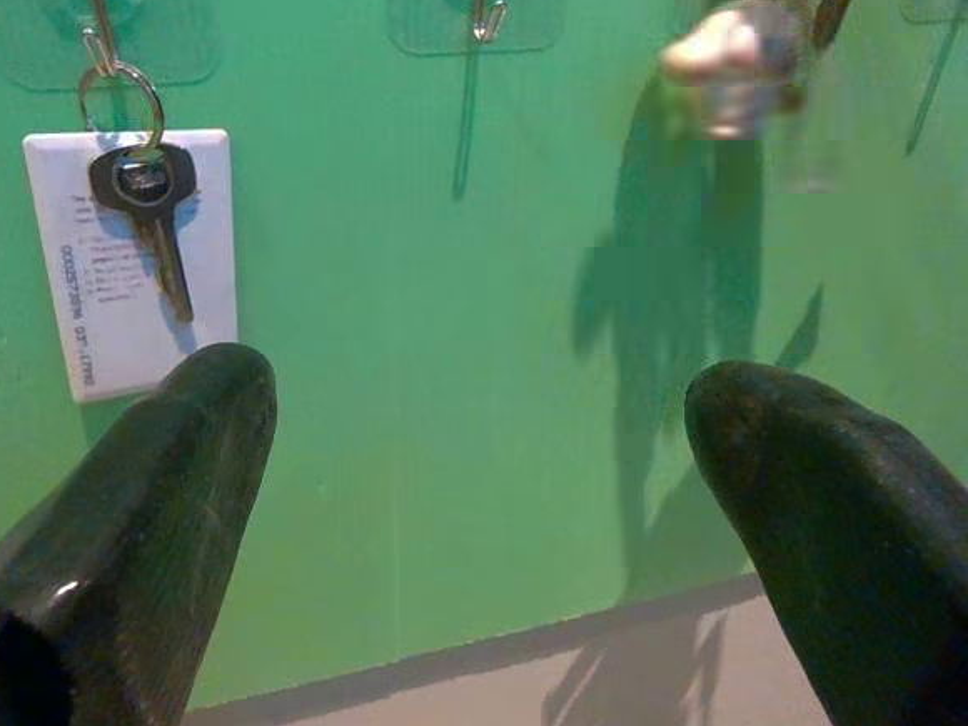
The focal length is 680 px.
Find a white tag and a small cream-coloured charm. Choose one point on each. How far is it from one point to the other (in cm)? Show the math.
White tag: pixel (124, 339), depth ≈ 21.1 cm
Small cream-coloured charm: pixel (736, 64), depth ≈ 20.4 cm
Gap across the image ≈ 20.5 cm
Depth gap = 21.1 − 20.4 = 0.7 cm
Straight-line distance = √(gap across the image² + depth gap²) = √(20.5² + 0.7²) = 20.5 cm
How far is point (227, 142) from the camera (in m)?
0.197
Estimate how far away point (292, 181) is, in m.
0.209
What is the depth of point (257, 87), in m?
0.193
